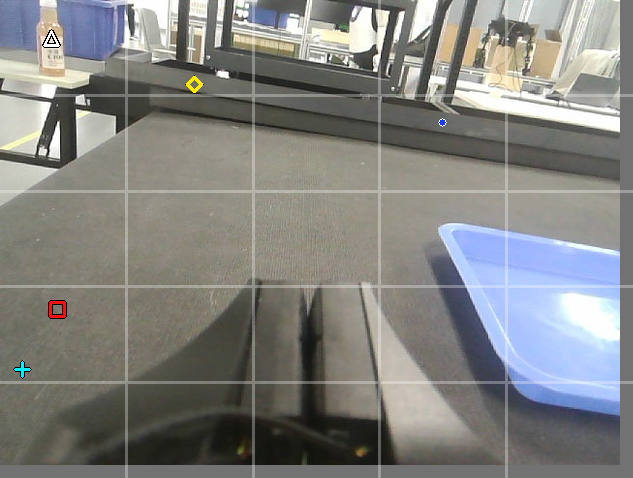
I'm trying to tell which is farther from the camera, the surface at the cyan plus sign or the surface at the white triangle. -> surface at the white triangle
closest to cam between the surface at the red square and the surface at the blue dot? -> surface at the red square
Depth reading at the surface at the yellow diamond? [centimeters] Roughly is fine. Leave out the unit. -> 91
